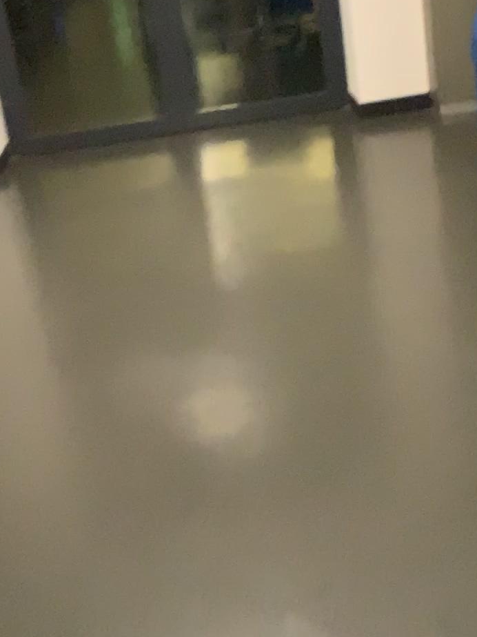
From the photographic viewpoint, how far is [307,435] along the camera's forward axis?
2919 mm

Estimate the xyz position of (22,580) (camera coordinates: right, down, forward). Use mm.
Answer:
(-469, 566, 2494)

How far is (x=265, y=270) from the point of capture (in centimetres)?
407

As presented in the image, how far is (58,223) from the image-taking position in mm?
4944

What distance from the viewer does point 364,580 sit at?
234 cm

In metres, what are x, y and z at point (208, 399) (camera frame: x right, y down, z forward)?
(-0.08, 0.23, 3.18)

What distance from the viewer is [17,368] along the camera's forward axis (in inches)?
140

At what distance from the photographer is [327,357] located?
3330 mm

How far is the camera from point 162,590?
239 centimetres

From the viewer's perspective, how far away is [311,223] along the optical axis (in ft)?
14.6

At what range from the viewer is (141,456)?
115 inches
